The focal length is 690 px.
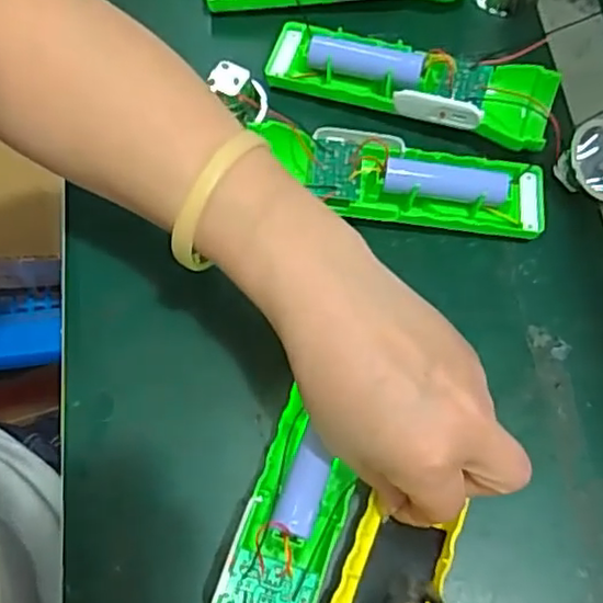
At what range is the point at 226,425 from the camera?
1.110 ft

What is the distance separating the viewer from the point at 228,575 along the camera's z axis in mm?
287

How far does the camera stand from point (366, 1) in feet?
1.441

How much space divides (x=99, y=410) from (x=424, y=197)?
7.96 inches

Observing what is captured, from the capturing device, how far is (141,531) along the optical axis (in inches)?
12.31

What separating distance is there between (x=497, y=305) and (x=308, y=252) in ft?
0.482

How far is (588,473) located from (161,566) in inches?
8.21

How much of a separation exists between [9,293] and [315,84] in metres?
0.326

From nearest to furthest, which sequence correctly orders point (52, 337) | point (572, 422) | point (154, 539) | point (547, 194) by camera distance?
point (154, 539), point (572, 422), point (547, 194), point (52, 337)

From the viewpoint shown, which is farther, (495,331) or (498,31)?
(498,31)

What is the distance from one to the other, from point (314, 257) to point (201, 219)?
0.046 meters

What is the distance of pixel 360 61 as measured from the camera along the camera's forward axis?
1.308 ft

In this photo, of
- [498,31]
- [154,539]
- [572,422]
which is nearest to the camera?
[154,539]

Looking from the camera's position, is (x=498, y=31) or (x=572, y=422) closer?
(x=572, y=422)

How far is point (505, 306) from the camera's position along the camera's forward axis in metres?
0.366

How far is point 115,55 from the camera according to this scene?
0.280m

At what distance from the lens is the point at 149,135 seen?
0.883 feet

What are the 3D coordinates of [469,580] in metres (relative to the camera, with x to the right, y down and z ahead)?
(0.080, 0.133, 0.322)

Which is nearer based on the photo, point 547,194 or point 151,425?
point 151,425

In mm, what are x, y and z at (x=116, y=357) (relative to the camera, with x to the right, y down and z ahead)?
(-94, 29, 351)

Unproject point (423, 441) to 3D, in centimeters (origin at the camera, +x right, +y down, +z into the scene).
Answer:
(4.5, 5.1, 24.9)

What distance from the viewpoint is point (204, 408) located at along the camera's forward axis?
342mm

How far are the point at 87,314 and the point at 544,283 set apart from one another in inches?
9.62
